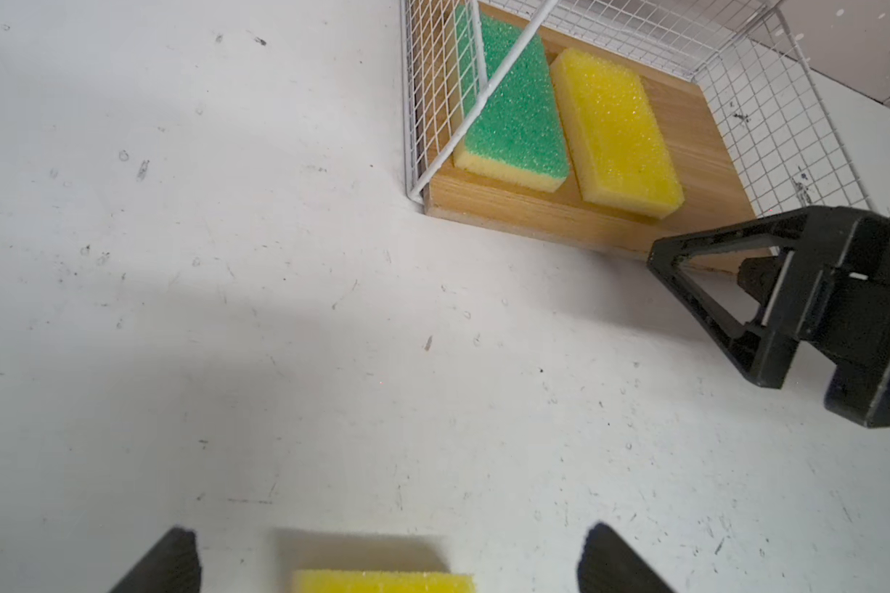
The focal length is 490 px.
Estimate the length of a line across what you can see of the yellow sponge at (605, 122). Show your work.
Real size ≈ 12.2 cm
Edge pixels: (579, 50), (639, 213)
Size in the image = sqrt((639 - 579)^2 + (213 - 50)^2) = 174 px
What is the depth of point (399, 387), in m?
0.233
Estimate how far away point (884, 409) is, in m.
0.170
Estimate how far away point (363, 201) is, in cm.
27.1
